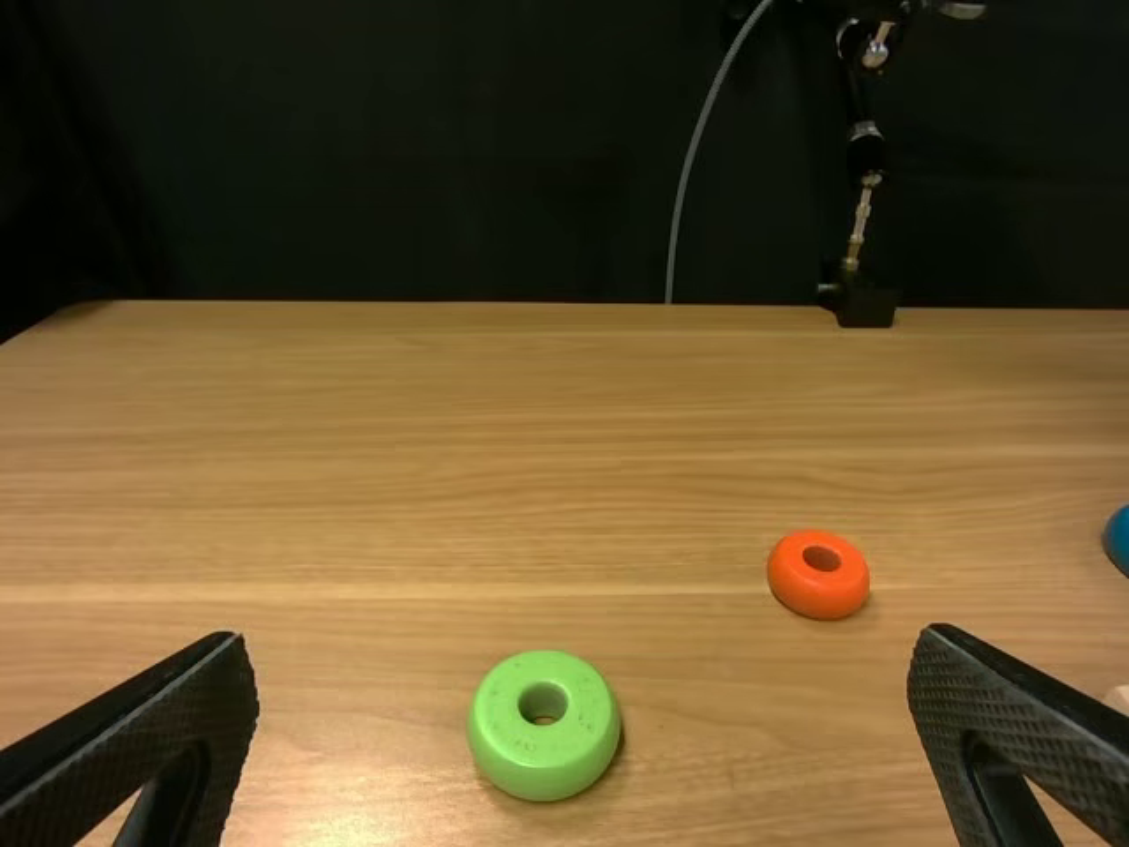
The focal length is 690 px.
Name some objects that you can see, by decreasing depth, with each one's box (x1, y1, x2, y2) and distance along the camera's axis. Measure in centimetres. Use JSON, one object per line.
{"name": "orange ring", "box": [767, 531, 870, 619], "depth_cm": 29.4}
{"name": "green ring", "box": [467, 651, 621, 801], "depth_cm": 22.7}

